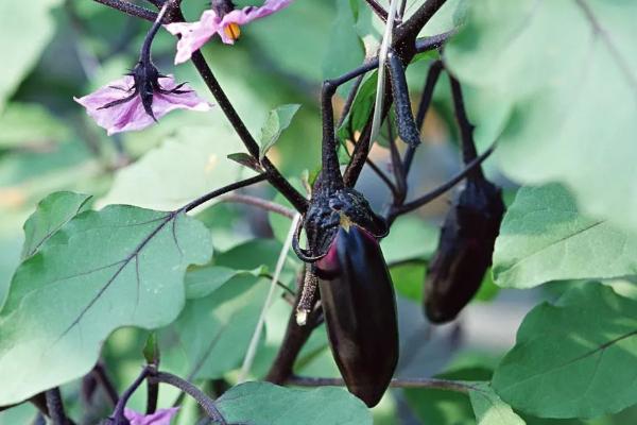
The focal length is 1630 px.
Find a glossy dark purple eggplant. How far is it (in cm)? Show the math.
Pixel: (359, 311)
Opposite edges: (348, 228), (374, 405)
Size in the image = √((374 - 348)² + (405 - 228)²) = 179 px
Actual size ≈ 8.6 cm
Distance from the camera = focal length · actual size / size in the image = 1630 · 8.6 / 179 = 78.3 cm
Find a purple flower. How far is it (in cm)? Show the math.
Pixel: (139, 100)
Opposite edges: (82, 105), (193, 91)
Size in the image = √((193 - 82)² + (105 - 91)²) = 112 px
Actual size ≈ 5.7 cm
Distance from the camera = focal length · actual size / size in the image = 1630 · 5.7 / 112 = 83.0 cm
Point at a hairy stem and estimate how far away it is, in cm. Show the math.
Pixel: (464, 129)
Opposite edges: (451, 75), (476, 177)
Size in the image = √((476 - 451)² + (177 - 75)²) = 105 px
Actual size ≈ 6.3 cm
Distance from the camera = focal length · actual size / size in the image = 1630 · 6.3 / 105 = 97.8 cm
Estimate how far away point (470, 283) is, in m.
1.005
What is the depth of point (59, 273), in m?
0.810
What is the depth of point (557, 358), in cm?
90.5
